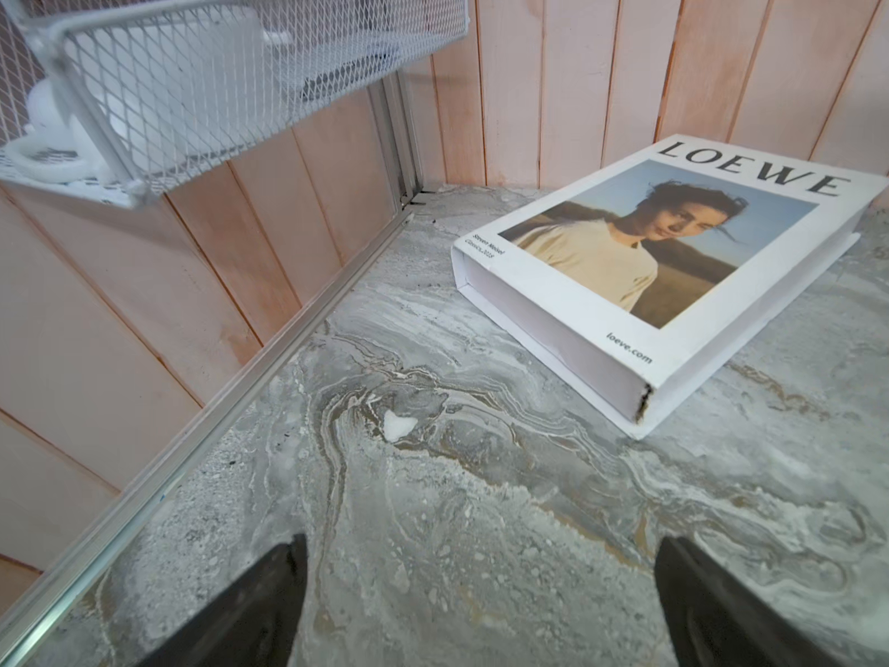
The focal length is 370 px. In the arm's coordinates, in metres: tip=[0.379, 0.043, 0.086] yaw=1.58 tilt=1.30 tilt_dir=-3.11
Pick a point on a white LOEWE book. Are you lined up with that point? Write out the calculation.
White LOEWE book: pixel (649, 270)
Where the gripper would land if it went straight down: (498, 629)
Offset right in the image ≈ 0.098 m
Offset up in the image ≈ 0.155 m
Image right, in the arm's axes = (cos(yaw), sin(yaw)) = (cos(1.58), sin(1.58)) = (-0.009, 1.000)
Image up, in the arm's axes = (-sin(yaw), cos(yaw)) = (-1.000, -0.009)
Move = offset right · image right + offset up · image up = 0.098 · (-0.009, 1.000) + 0.155 · (-1.000, -0.009) = (-0.156, 0.097) m
Goal = tip + move = (0.379, 0.043) + (-0.156, 0.097) = (0.223, 0.140) m
Distance to move = √((-0.156)² + 0.097²) = 0.184 m
Lined up (within 0.02 m)? 0.184 ≥ 0.02, so no
